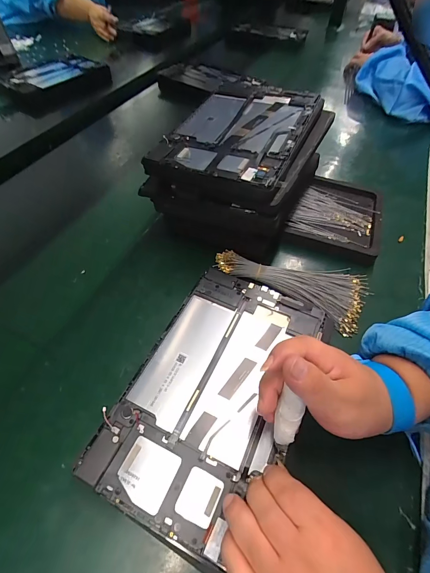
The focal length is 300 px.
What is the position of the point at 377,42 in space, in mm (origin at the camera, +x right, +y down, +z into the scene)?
(417, -627, 773)

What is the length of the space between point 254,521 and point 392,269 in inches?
13.37

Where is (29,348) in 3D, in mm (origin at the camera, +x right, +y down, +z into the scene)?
(-202, 68, 327)

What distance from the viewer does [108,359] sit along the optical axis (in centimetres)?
32.0

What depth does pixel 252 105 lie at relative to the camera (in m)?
0.409

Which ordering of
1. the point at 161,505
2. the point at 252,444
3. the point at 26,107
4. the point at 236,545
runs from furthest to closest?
the point at 26,107 → the point at 252,444 → the point at 161,505 → the point at 236,545

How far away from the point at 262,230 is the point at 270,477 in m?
0.236

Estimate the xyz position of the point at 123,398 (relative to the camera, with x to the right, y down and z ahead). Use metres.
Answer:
(-0.082, 0.100, 0.269)

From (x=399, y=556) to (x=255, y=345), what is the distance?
7.67 inches

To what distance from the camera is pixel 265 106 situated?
15.98 inches

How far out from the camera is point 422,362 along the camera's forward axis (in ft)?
0.782

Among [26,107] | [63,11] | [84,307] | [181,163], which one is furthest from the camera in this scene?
[63,11]

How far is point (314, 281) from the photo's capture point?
373mm

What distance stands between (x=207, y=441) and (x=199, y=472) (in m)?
0.023

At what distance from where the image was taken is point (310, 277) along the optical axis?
1.233ft

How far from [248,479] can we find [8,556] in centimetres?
18.7

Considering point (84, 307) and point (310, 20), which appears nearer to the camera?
point (84, 307)

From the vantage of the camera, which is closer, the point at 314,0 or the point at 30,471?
the point at 30,471

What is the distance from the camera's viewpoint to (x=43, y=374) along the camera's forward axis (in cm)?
30.6

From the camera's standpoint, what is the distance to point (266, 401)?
22.3cm

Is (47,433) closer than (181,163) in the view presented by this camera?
Yes

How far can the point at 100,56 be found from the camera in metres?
1.150

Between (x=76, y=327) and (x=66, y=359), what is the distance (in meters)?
0.040
